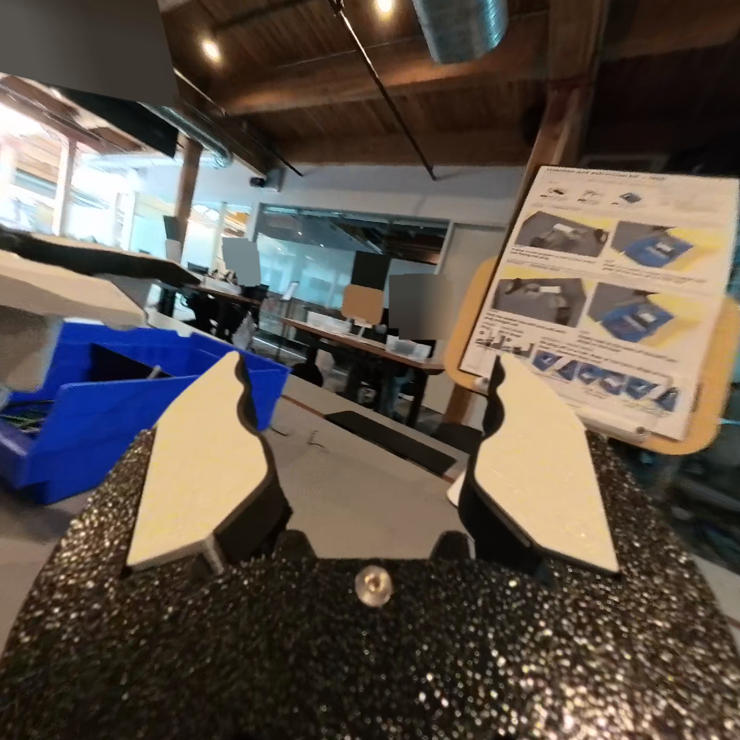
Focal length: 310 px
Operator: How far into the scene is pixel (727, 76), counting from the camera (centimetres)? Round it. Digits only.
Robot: 238
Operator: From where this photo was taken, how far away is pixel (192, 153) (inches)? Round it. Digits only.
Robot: 179
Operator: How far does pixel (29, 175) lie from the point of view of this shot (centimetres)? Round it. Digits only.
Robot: 490
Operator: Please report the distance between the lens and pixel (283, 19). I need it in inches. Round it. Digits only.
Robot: 119
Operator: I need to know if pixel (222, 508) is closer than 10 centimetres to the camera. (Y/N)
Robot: Y
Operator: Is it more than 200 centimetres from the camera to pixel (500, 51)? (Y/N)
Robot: Y
